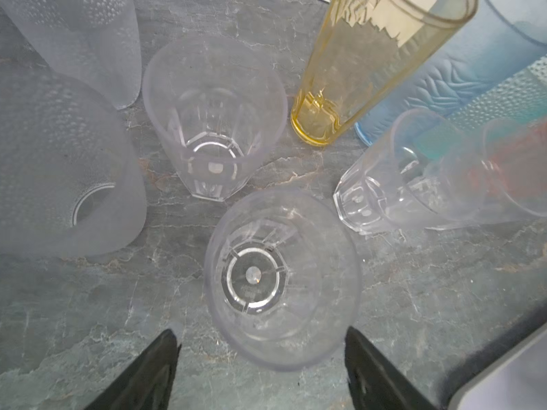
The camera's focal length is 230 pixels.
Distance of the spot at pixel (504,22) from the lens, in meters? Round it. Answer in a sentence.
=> The range from the camera to the spot at pixel (504,22) is 0.15 m.
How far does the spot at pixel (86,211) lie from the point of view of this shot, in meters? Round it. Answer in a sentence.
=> From the viewpoint of this photo, the spot at pixel (86,211) is 0.17 m away.
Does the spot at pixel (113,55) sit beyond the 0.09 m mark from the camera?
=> Yes
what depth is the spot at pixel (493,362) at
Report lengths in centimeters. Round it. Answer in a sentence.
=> The distance between the lens and the spot at pixel (493,362) is 24 cm.
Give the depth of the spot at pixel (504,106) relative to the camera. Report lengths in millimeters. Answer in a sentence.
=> The range from the camera to the spot at pixel (504,106) is 221 mm.
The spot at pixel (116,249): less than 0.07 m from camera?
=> No
